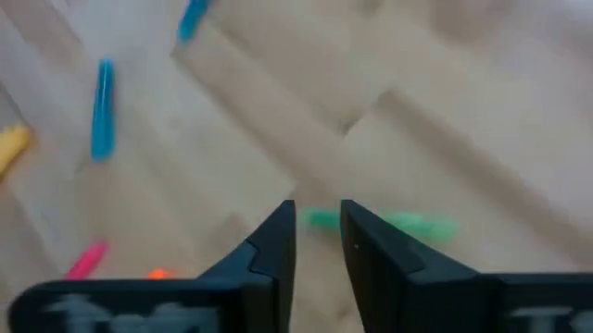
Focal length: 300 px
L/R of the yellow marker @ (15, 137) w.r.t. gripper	left
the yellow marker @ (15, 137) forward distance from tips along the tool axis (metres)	0.149
